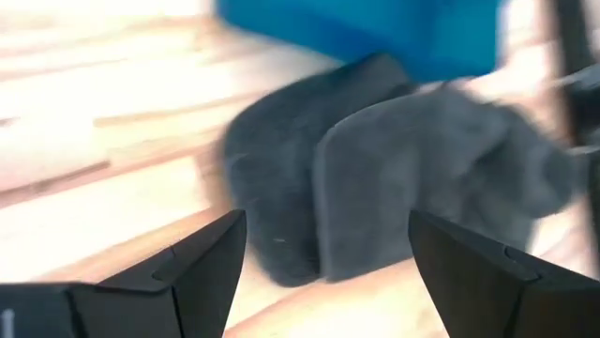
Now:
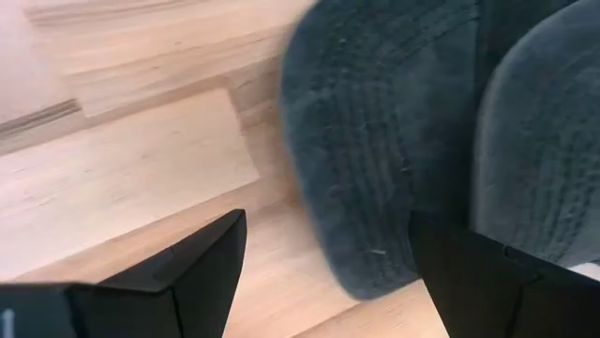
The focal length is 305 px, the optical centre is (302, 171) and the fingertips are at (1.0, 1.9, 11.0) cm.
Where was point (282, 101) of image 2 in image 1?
[223, 162]
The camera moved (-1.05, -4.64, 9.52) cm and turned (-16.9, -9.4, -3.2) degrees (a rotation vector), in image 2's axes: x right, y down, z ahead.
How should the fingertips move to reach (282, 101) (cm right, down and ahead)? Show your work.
Match in image 1: (223, 162)
Lens distortion: small
Without the rotation = (223, 162) rotated by (16.9, 9.4, 3.2) degrees = (275, 67)
Disparity in y = 67 − 101 = -34 px
Pixels from centre = 67 − 171 = -104 px
Depth = (focal length × move down − pixels from centre × move ahead) / disparity = (305 × (-4.64) − (-104) × 9.52) / (-34) = (-1415.2 − (-990.08)) / (-34) = -425.12 / (-34) = 12.5 cm
Right of the camera = (x − centre x) × depth / focal length = (282 − 302) × 12.5 / 305 = -0.8 cm
Down from the camera = (y − centre y) × depth / focal length = (101 − 171) × 12.5 / 305 = -2.9 cm
Offset = (right, down, depth) − fingertips = (-0.8, -2.9, 12.5) − (1.0, 1.9, 11.0) = (-1.8, -4.8, 1.5) cm
Between the fingers? no
